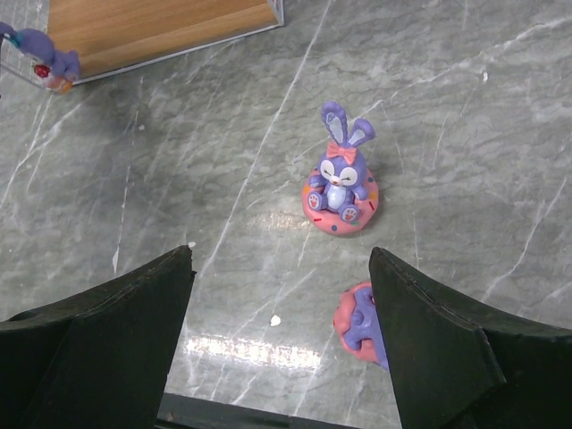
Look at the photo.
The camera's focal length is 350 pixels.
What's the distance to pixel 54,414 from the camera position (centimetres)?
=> 6.8
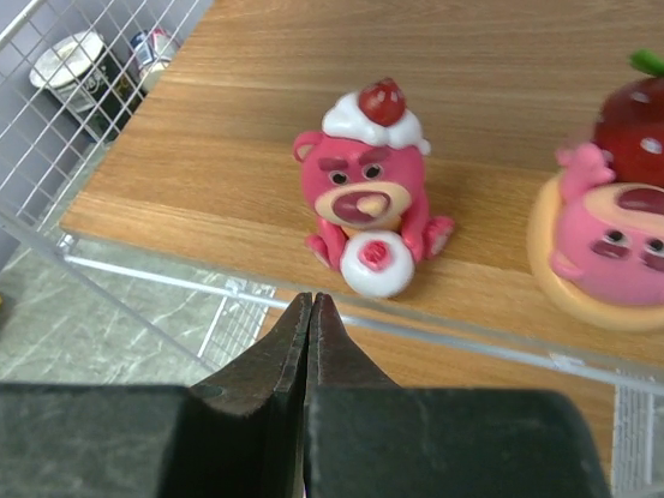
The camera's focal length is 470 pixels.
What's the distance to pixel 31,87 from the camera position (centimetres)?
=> 59.1
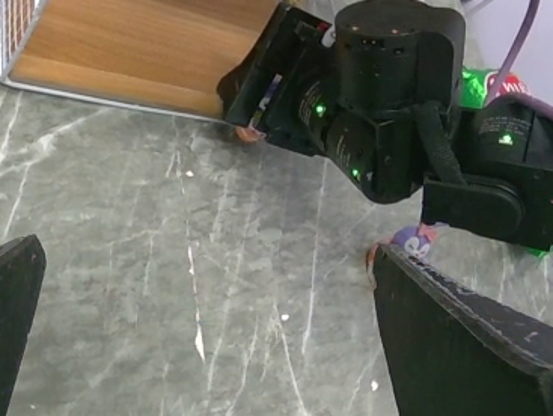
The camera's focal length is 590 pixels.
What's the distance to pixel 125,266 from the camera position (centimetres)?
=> 42.0
